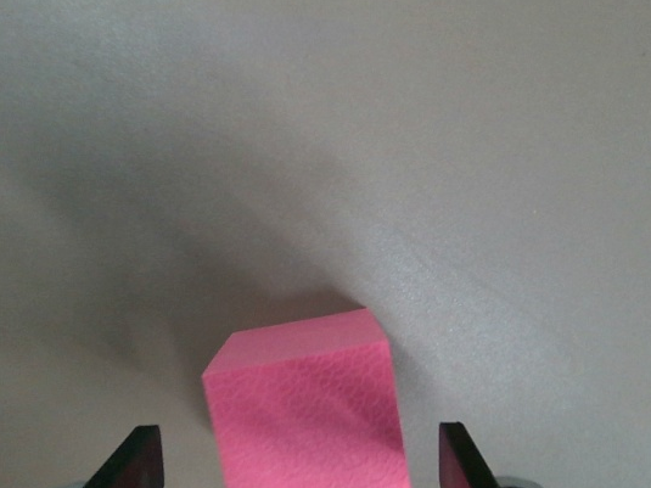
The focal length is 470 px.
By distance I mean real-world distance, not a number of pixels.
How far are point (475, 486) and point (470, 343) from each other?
10.4 cm

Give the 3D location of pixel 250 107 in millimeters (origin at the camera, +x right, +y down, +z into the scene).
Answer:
(-32, -58, 202)

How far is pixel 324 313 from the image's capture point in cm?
20.6

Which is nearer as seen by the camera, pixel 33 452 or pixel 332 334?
pixel 332 334

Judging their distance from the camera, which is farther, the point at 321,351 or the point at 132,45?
the point at 132,45

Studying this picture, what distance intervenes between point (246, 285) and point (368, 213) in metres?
0.06

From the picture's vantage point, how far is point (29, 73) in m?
0.20

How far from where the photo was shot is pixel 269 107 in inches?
7.96

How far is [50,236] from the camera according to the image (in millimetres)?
200

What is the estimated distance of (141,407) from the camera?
205mm

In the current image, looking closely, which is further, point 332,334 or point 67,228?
point 67,228

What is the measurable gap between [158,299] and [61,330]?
0.04 meters

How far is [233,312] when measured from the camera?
0.20 metres

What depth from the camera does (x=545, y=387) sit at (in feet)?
0.70

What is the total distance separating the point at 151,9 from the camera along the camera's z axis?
199 millimetres

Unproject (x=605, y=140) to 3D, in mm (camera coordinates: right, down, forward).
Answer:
(125, -46, 209)

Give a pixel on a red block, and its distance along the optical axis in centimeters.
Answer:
[313,442], 14.9 centimeters

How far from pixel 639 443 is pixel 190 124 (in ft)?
0.83
